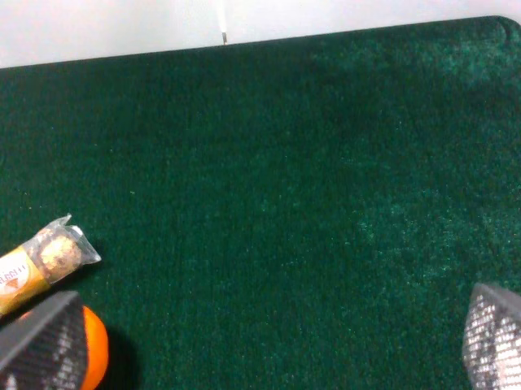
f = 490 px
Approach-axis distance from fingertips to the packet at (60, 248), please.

27.8 cm

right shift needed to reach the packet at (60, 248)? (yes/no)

No

